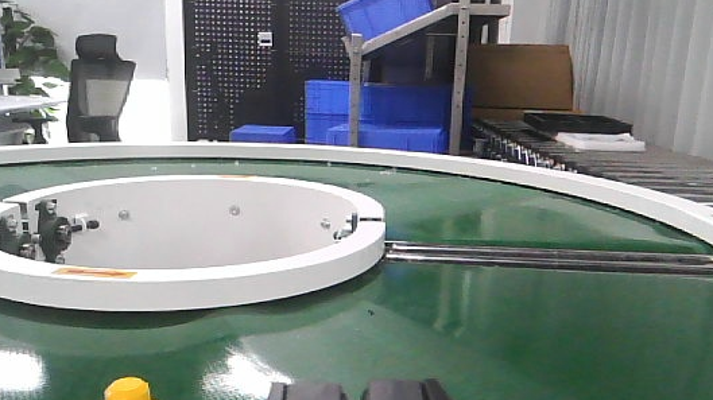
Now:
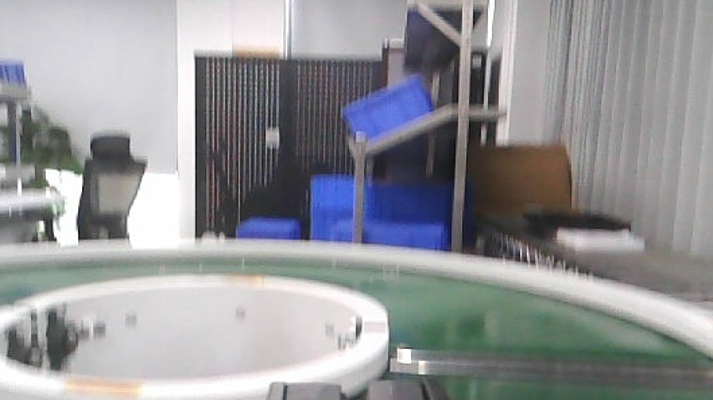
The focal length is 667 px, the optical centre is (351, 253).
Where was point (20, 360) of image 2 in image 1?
[12, 252]
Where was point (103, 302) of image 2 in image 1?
[94, 199]
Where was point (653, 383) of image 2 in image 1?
[647, 270]
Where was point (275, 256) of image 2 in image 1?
[269, 156]
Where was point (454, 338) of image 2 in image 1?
[450, 232]
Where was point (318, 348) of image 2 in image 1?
[314, 241]
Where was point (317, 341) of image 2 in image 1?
[313, 235]
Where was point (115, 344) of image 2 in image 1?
[108, 237]
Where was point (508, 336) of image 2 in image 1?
[504, 229]
